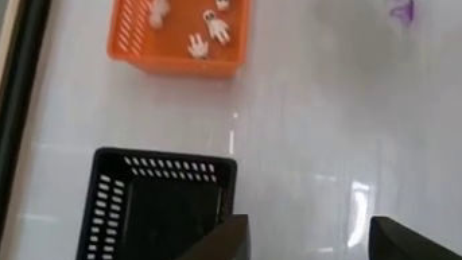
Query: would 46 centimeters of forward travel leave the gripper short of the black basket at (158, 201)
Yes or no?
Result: No
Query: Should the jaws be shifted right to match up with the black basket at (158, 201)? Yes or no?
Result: No
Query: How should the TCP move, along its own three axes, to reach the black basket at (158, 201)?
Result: 11.1 centimeters to the left, then 11.0 centimeters down, then 25.0 centimeters forward
